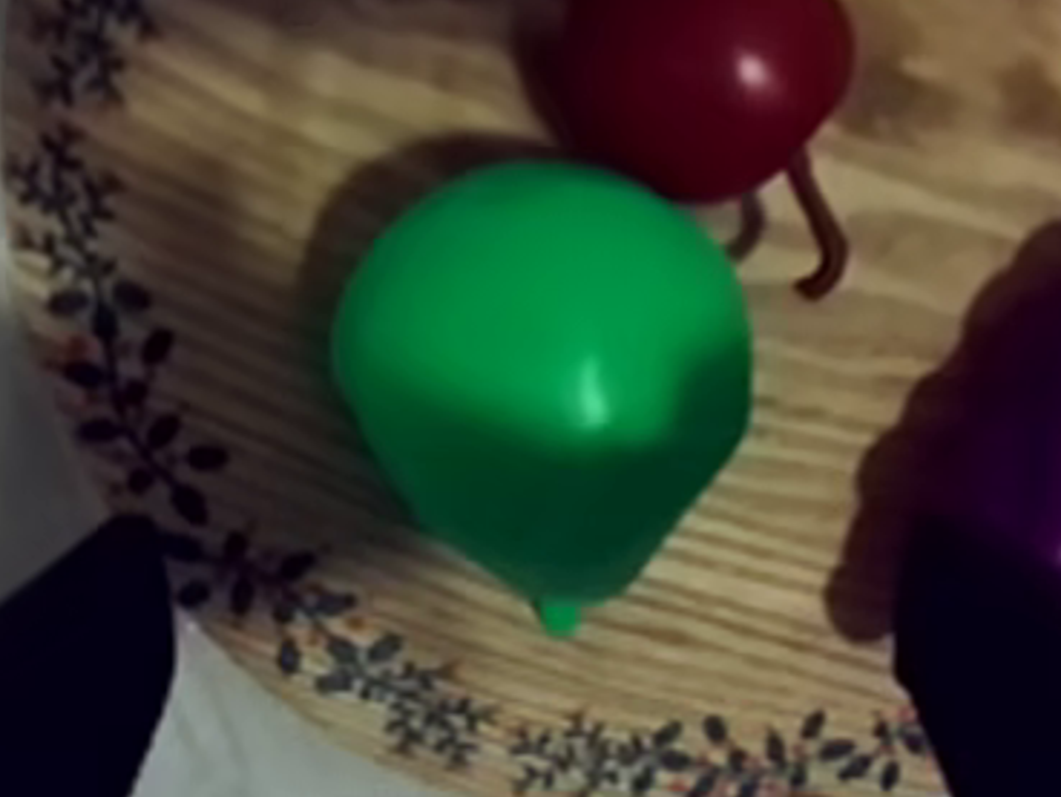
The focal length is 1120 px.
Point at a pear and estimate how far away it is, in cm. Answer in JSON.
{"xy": [544, 369], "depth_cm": 16.1}
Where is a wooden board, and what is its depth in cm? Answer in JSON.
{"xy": [90, 211], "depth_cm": 19.9}
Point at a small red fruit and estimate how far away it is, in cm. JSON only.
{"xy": [705, 61], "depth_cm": 16.9}
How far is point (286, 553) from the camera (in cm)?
21.7
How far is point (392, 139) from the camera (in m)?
0.210
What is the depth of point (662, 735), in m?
0.235
